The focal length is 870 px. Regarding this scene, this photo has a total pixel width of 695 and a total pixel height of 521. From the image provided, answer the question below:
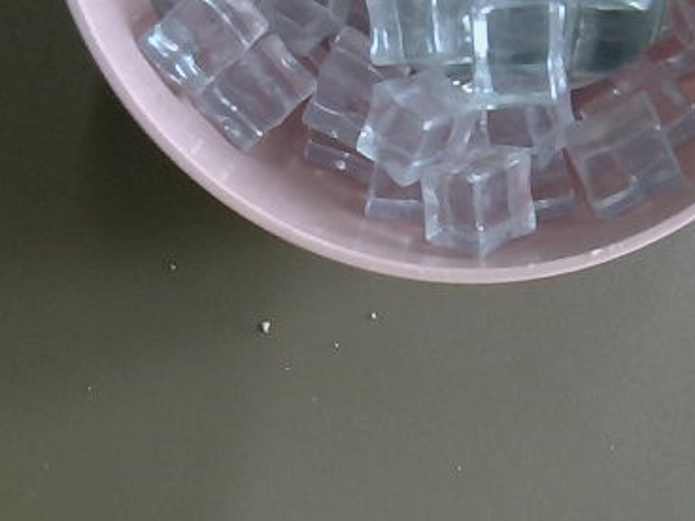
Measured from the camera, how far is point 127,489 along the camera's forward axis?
12.06 inches

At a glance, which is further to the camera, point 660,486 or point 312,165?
point 660,486

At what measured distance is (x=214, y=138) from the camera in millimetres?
236

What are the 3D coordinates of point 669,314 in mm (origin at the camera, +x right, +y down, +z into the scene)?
(112, 19, 299)

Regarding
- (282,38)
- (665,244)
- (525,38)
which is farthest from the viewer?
(665,244)

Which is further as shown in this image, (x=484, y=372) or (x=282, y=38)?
(x=484, y=372)

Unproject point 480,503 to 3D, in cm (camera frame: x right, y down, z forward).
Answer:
(4.7, 8.6, 30.3)

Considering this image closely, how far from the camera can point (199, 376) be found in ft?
1.00

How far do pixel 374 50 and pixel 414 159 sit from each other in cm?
2.9

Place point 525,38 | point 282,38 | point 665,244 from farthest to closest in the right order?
point 665,244, point 282,38, point 525,38

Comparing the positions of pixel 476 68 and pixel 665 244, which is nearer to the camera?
pixel 476 68

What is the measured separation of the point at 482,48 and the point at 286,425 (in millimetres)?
152

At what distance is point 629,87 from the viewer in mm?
236

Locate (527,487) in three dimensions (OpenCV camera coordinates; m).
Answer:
(0.064, 0.080, 0.302)

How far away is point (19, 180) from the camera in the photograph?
304 mm

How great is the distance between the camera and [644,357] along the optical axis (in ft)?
0.98

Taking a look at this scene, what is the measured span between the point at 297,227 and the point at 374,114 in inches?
1.59

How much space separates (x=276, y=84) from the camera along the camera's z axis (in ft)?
0.79

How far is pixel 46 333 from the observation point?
1.002ft

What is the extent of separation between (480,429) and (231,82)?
0.15m

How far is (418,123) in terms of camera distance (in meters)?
0.22

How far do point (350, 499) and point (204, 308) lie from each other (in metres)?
0.08

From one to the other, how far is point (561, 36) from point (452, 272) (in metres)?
0.06
